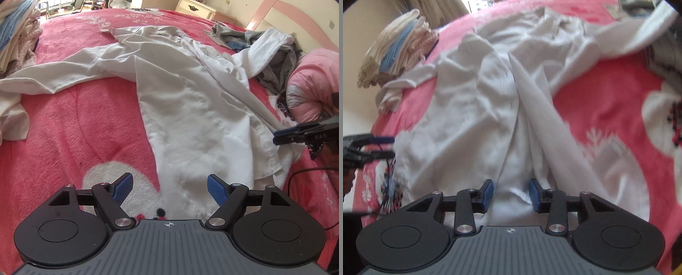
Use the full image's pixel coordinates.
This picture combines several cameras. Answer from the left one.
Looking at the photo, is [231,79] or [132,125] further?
[231,79]

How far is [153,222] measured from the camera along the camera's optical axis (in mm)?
63

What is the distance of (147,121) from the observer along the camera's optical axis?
230mm

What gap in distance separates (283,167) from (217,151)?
0.494ft

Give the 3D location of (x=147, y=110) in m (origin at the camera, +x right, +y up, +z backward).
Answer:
(-0.035, 0.044, -0.237)

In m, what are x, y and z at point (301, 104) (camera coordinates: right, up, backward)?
(0.437, 0.116, -0.384)

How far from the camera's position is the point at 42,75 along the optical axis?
0.20 metres

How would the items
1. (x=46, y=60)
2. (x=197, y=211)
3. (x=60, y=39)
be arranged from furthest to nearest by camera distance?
(x=60, y=39), (x=46, y=60), (x=197, y=211)

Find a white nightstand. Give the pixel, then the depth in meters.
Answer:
(196, 9), 1.152 meters

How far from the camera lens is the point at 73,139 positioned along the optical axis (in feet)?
0.61

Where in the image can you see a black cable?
(307, 170)

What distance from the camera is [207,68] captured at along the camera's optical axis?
353 millimetres

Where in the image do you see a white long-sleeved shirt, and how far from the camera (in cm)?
[190,101], 27.8 cm

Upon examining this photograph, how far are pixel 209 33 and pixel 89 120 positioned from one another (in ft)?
2.35

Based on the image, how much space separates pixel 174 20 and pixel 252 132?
0.67 metres

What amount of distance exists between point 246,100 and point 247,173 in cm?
17.2

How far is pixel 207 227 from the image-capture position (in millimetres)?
61

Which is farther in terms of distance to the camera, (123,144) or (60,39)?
(60,39)

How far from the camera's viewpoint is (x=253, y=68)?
0.45 meters

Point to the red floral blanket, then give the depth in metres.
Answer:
(74, 126), 0.196 metres

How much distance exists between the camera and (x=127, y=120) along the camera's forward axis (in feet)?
0.75

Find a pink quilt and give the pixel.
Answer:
(313, 84)
